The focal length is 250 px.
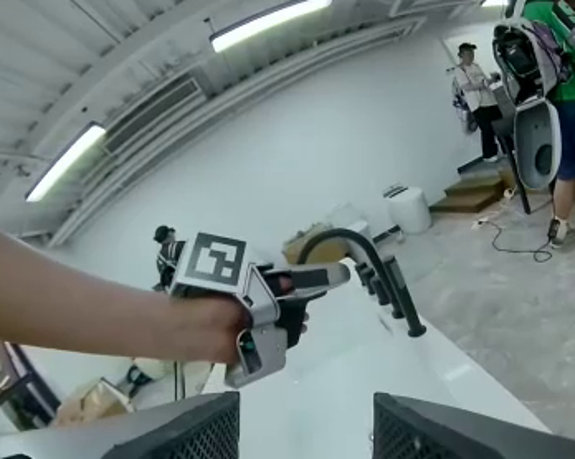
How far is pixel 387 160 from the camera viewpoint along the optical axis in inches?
128.17

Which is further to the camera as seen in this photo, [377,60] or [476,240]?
[377,60]

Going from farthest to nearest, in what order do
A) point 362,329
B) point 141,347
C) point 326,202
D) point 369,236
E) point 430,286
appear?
point 326,202 → point 369,236 → point 430,286 → point 362,329 → point 141,347

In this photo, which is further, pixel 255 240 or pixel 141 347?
pixel 255 240

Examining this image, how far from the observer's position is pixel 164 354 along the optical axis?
20.2 centimetres

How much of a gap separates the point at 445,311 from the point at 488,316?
10.98 inches

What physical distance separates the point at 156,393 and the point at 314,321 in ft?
8.781

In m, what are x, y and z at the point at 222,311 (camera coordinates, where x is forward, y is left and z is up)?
(0.229, 0.064, -0.078)

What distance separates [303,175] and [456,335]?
102.99 inches

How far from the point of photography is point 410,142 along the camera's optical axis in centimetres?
324.5

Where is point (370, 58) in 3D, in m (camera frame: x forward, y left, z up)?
(3.192, -1.119, 2.455)

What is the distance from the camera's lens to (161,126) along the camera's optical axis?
2703 millimetres

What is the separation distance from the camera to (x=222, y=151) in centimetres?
322.5

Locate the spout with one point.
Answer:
(377, 266)

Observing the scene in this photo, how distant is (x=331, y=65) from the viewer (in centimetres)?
319.4

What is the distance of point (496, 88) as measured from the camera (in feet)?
6.437

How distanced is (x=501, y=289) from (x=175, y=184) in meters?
3.558

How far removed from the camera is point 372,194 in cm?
327.5
